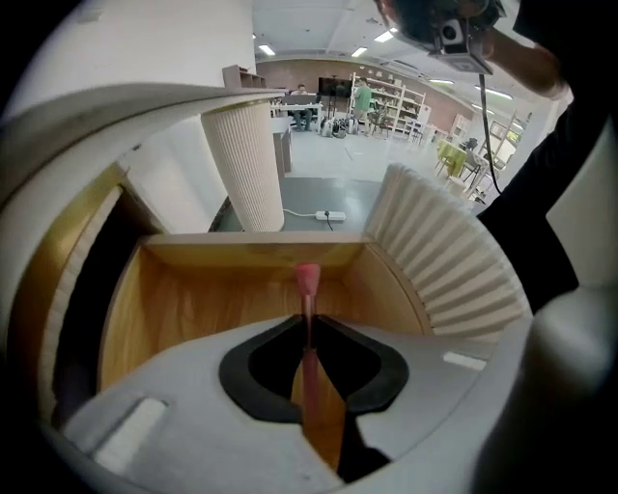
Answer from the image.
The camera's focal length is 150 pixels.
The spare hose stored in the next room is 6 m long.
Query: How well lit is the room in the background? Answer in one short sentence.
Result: The room is brightly lit by ceiling lights.
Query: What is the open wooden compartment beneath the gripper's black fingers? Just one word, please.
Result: Drawer
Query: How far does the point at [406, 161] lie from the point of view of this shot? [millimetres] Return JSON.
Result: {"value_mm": 2433}
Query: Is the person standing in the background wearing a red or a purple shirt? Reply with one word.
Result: Green
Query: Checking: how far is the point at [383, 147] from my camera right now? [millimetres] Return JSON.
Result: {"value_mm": 2840}
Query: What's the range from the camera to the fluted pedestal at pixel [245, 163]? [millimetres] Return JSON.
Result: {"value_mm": 524}
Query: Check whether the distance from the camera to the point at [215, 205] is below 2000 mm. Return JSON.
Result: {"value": true}
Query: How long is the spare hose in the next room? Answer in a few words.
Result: 6 m long
